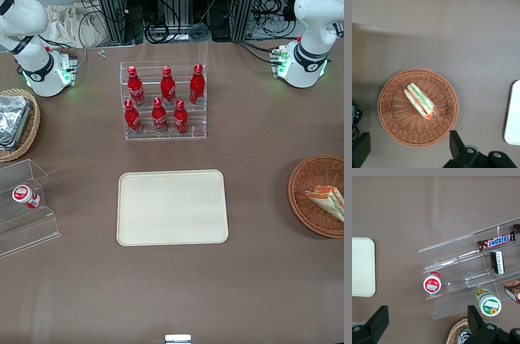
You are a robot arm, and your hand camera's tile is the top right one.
Input: Report the depth value at the basket located at 392,119. (Unit: centimeters) No need to be exact.
Output: 52 cm
Input: Under 120 cm from the camera, point 420,56? (Y/N)
Output: Y
Input: Guess how far point 404,129 is from the lens. (Unit: centimeters) No need to be exact.
Output: 53 cm
Input: Depth of point 374,105 from the viewer? (Unit: centimeters) No need to be exact.
Output: 54 cm
Input: Please compute the straight-line distance between point 404,129 and the basket located at 392,119. (Unit: centimeters) No need to be exact.
Output: 6 cm
Input: What distance is point 419,21 from the camera at? (Unit: centimeters) No need to be exact.
Output: 51 cm
Input: How far does point 420,56 sit from point 419,21? (Unit: centimeters) No need to be exact.
Output: 13 cm
Input: Depth reading at point 382,76? (Unit: centimeters) No need to be exact.
Output: 53 cm
